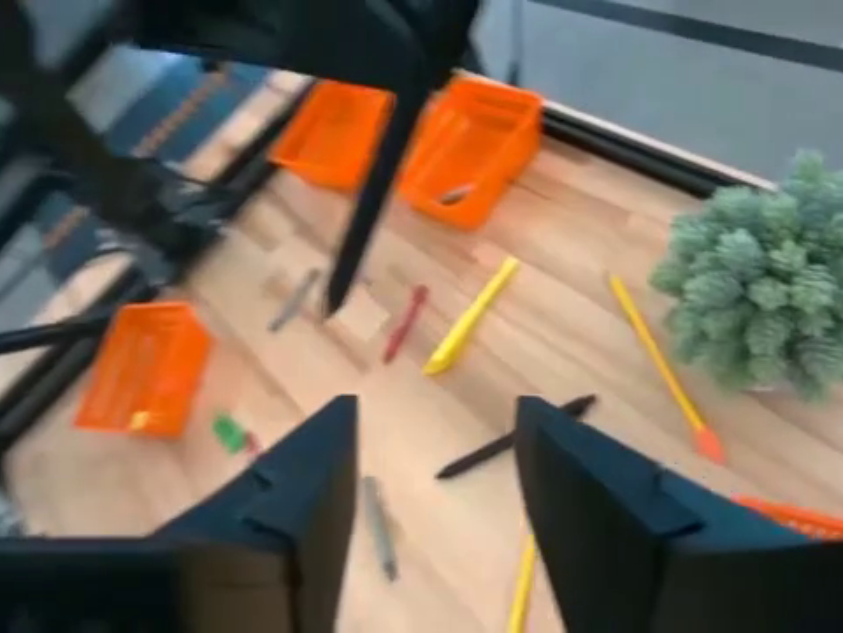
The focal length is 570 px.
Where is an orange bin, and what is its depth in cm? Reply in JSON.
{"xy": [157, 340], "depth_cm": 70.4}
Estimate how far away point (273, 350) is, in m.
0.625
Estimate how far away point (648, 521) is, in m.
0.063
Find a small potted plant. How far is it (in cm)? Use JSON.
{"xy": [789, 275], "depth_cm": 31.9}
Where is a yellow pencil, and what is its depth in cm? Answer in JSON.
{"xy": [441, 359], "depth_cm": 52.1}
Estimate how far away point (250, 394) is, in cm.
61.2
